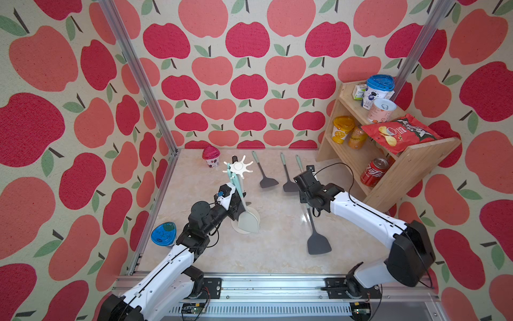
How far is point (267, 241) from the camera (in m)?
0.879
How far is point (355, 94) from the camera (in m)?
0.806
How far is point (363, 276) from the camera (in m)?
0.615
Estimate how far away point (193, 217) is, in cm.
57.2
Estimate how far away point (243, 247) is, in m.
0.858
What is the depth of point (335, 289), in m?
0.749
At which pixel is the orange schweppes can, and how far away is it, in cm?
(357, 138), 88.4 cm
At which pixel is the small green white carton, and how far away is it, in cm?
(359, 90), 79.7 cm
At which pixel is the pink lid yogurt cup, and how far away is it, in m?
(210, 154), 1.072 m
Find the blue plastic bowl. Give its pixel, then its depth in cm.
(164, 234), 79.2 cm
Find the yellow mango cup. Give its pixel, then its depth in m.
(343, 124), 0.909 m
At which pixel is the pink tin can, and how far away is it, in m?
(380, 110), 0.681 m
